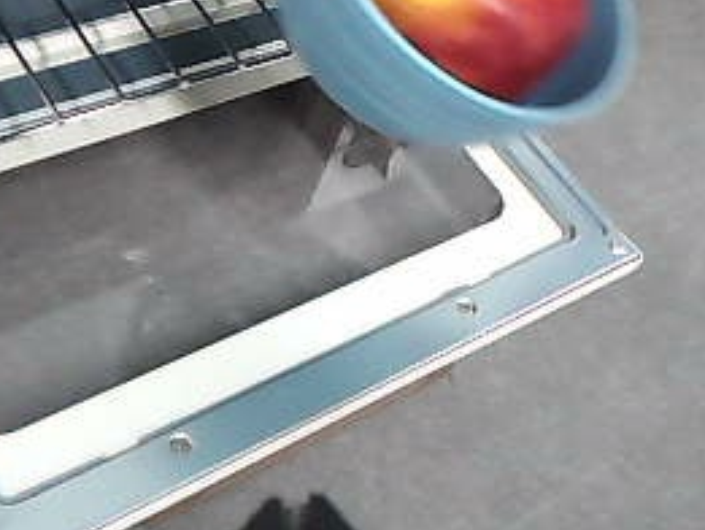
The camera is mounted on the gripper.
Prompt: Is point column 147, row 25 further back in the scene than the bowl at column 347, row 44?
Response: Yes.

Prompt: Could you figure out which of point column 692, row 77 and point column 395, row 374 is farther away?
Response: point column 692, row 77

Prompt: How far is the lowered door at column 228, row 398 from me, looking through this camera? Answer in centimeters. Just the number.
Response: 38.8

